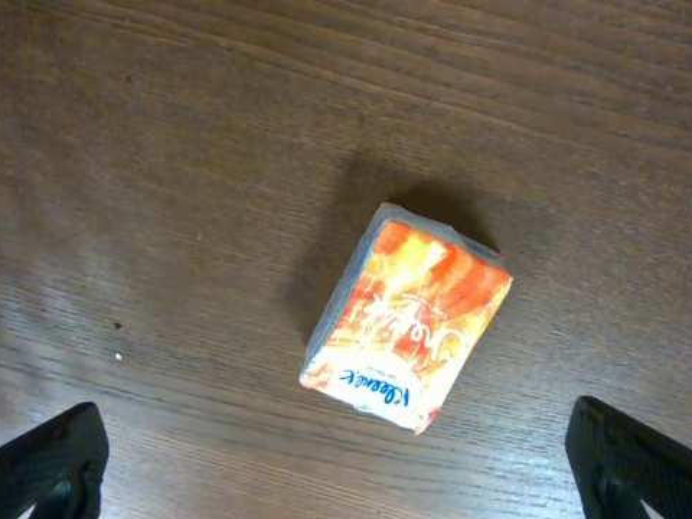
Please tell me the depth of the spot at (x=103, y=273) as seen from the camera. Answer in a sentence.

The distance from the camera to the spot at (x=103, y=273) is 20.5 centimetres.

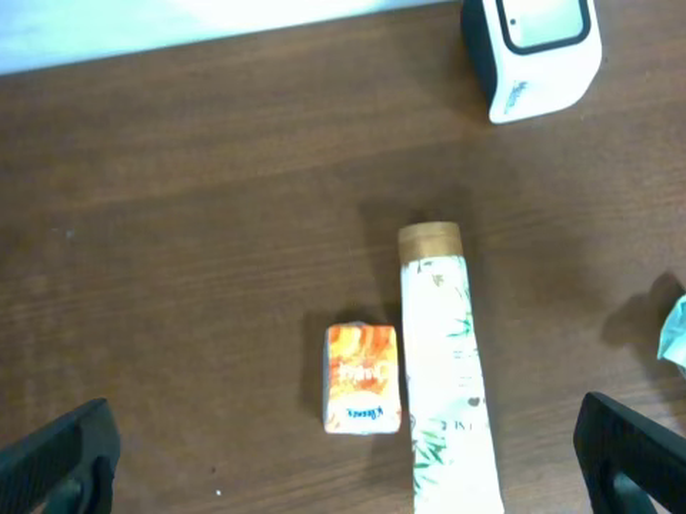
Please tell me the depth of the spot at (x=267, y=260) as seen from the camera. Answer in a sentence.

The distance from the camera to the spot at (x=267, y=260) is 38.6 centimetres.

